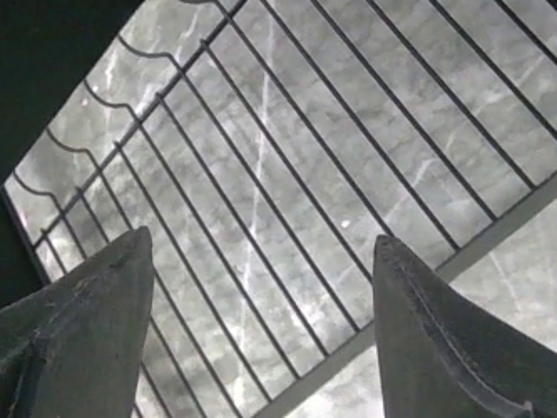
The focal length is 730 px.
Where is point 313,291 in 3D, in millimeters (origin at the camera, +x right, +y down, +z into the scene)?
(16, 36, 328)

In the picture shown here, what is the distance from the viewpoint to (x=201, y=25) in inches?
14.34

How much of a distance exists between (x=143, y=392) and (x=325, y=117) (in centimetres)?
17.5

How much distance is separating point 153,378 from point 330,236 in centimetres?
12.9

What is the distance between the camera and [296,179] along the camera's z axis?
33.2cm

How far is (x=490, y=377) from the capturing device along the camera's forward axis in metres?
0.077

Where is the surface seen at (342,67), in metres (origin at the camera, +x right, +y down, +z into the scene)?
(0.028, -0.063, 0.319)

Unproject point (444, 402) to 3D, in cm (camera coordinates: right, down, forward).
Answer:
(1.7, 2.0, 7.8)

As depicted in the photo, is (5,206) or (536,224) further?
(5,206)

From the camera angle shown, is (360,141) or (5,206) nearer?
(360,141)

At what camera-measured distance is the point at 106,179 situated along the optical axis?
401mm

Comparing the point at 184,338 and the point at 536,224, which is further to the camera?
the point at 184,338

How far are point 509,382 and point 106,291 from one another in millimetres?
62

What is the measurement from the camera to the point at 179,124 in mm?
371

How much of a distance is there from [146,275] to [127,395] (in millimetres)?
24

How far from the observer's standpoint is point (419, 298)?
104 mm

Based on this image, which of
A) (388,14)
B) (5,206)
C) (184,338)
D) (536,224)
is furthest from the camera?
(5,206)

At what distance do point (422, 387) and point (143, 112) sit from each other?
0.318 metres

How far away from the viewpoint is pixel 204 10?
363 millimetres

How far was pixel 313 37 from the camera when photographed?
1.074 ft

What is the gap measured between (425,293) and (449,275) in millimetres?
191

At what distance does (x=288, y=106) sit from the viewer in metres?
0.335

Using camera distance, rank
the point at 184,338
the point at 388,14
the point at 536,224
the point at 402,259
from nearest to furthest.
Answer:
1. the point at 402,259
2. the point at 536,224
3. the point at 388,14
4. the point at 184,338
